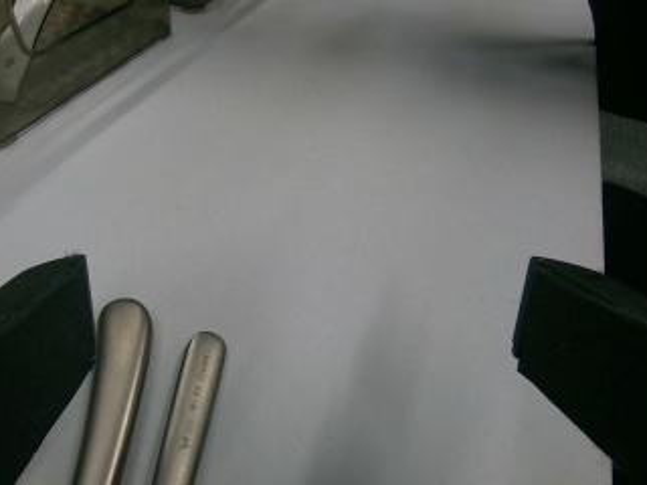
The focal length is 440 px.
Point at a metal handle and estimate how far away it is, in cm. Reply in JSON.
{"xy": [124, 320], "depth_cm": 14.9}
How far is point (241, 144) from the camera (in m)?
0.222
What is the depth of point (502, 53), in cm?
30.5
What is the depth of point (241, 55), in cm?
28.0
